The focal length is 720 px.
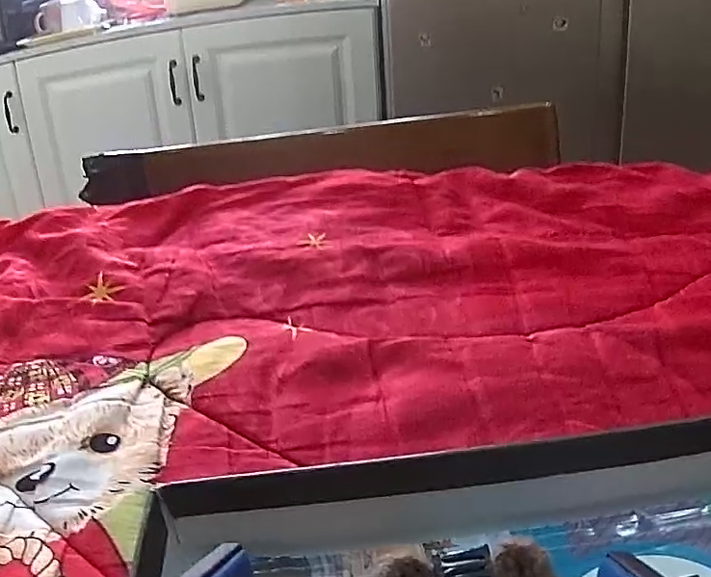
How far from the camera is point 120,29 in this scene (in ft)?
5.286

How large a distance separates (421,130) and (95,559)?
1.729 ft

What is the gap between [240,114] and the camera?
170.4cm

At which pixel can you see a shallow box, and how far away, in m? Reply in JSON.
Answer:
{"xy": [538, 462], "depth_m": 0.226}

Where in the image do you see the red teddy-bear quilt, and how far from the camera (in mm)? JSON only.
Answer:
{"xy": [441, 294], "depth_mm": 389}

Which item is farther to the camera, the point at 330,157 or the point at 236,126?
the point at 236,126

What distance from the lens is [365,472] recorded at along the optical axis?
0.734 ft

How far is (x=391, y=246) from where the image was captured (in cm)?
42.8

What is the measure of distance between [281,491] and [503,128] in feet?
1.664

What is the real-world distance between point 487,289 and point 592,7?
1.068 metres

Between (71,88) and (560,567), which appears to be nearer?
(560,567)

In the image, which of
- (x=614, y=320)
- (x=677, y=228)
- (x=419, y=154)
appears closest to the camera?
(x=614, y=320)

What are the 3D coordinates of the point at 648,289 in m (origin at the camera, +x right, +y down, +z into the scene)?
(0.162, -0.002, 0.376)

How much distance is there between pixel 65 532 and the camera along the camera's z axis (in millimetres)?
256

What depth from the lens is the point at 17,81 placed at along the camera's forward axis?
5.413 ft

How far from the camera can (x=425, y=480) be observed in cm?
22.5

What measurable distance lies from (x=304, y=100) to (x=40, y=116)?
68.6 centimetres

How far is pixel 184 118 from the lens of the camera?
1711mm

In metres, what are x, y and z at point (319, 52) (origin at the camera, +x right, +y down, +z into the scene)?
(-0.094, -0.562, 1.643)
